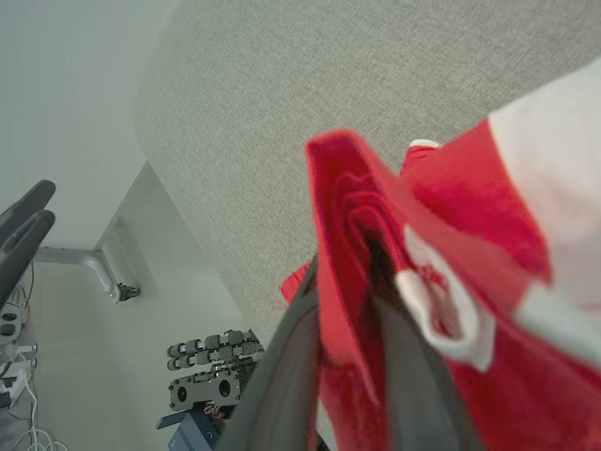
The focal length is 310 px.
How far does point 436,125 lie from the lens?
6.60 inches

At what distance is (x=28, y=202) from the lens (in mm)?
243

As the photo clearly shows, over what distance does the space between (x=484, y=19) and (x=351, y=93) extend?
8.9cm

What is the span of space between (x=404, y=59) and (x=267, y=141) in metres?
0.12

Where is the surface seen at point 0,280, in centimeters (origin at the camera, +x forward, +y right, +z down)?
(20.3, -18.3, 3.4)

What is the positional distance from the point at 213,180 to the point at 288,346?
252 mm

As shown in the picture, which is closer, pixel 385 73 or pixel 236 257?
pixel 385 73

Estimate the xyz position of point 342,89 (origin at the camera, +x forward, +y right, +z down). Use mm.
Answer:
(213, 29, -95)

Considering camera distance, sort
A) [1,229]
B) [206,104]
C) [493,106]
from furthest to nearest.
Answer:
[206,104]
[1,229]
[493,106]

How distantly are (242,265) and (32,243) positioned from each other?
0.13m

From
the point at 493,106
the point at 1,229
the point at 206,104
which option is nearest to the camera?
the point at 493,106

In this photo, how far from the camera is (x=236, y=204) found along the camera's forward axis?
0.890 feet

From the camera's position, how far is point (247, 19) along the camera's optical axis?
0.980 feet

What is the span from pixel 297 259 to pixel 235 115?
0.490ft

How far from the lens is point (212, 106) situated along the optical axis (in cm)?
31.0

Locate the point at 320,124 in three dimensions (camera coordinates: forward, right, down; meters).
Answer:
(0.220, 0.015, -0.072)

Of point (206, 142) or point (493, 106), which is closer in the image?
point (493, 106)

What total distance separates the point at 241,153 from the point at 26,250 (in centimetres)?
15.7

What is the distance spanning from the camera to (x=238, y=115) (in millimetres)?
282

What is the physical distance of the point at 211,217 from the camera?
0.974 ft

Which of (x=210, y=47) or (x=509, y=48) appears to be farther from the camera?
(x=210, y=47)

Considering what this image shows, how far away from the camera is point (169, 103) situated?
1.208 feet

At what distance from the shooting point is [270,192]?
0.24 m
